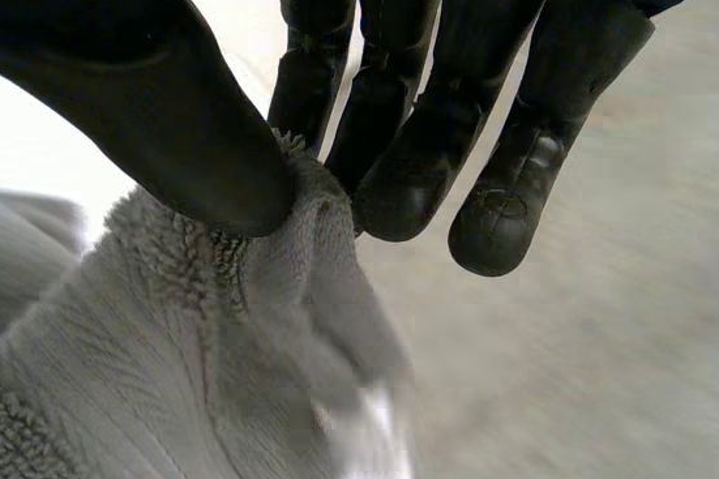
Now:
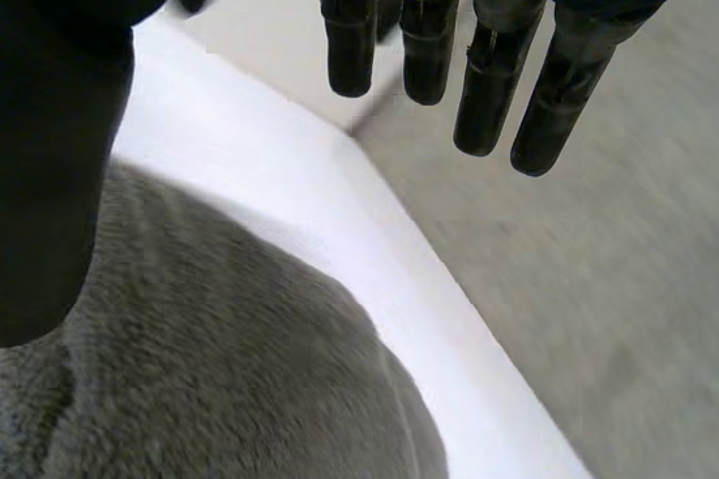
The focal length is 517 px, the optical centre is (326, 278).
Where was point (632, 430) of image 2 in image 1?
[468, 477]
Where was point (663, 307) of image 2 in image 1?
[528, 366]
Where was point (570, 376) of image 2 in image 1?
[428, 411]
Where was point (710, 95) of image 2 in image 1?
[624, 176]
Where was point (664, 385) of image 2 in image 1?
[508, 442]
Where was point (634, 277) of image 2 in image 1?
[511, 331]
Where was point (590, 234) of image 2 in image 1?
[484, 278]
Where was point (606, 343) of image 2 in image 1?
[468, 388]
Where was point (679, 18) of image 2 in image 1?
[618, 94]
